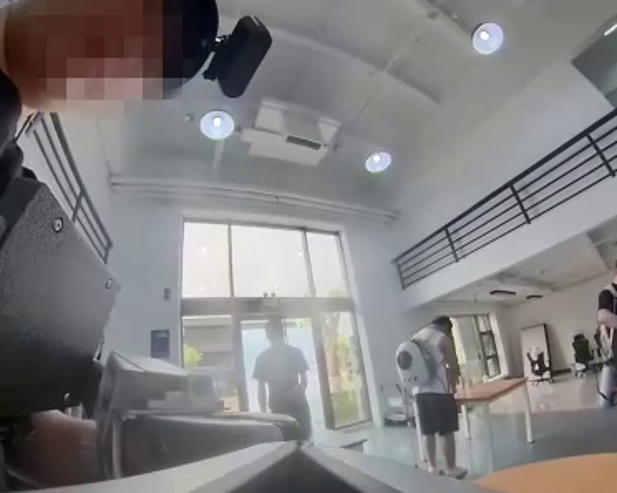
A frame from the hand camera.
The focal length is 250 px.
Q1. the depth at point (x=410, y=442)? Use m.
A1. The depth is 3.05 m.

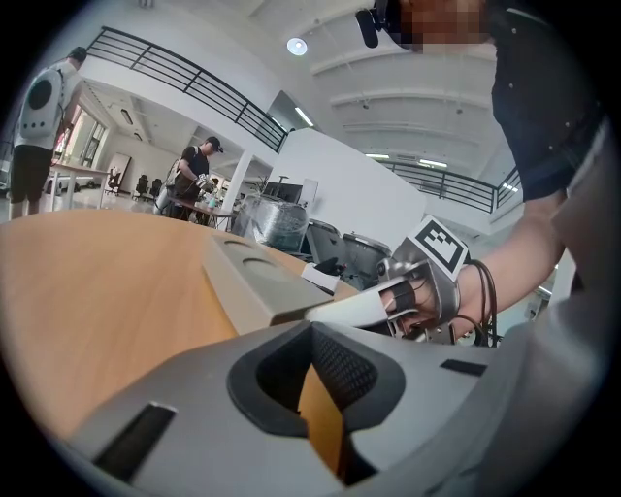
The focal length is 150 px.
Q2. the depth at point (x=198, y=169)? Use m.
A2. The depth is 1.52 m.

